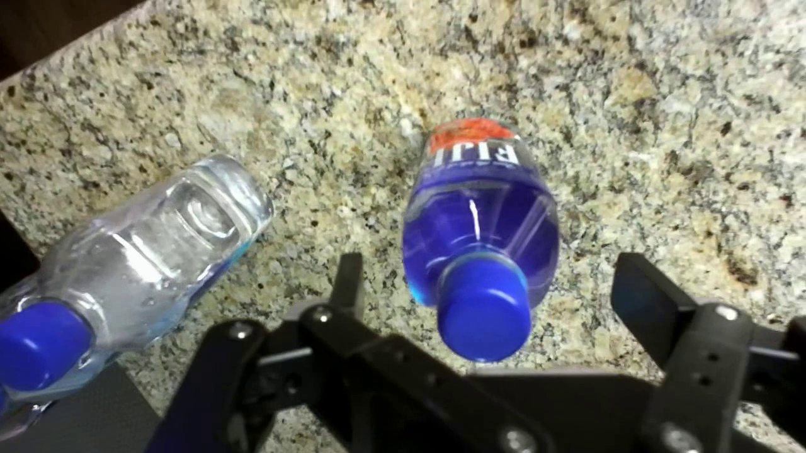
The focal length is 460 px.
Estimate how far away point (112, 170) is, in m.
0.342
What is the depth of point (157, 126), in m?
0.324
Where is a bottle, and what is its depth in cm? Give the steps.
Location: (483, 229)
Edges: (403, 214), (556, 264)
Size in pixels = sqrt((556 - 403)^2 + (264 - 214)^2) = 161 px
True size ≈ 6.4 cm
Distance from the camera = focal length * true size / size in pixels = 460 * 6.4 / 161 = 18.3 cm
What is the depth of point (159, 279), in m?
0.216
